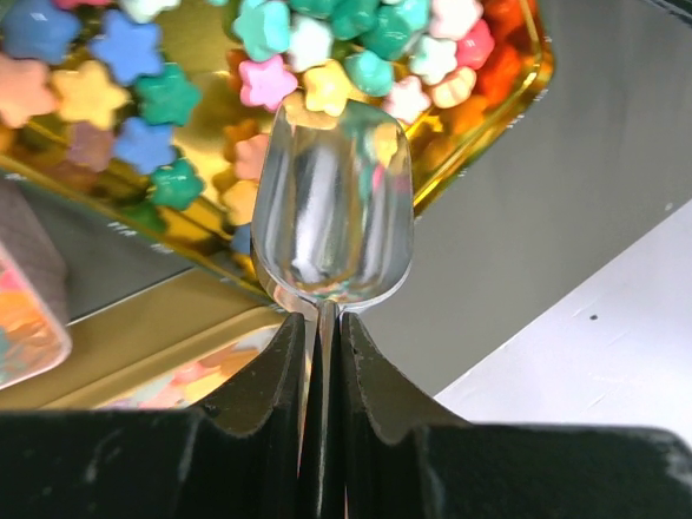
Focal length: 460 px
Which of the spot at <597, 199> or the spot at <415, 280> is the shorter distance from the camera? The spot at <415, 280>
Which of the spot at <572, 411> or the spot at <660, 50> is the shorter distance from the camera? The spot at <660, 50>
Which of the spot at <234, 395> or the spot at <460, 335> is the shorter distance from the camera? The spot at <234, 395>
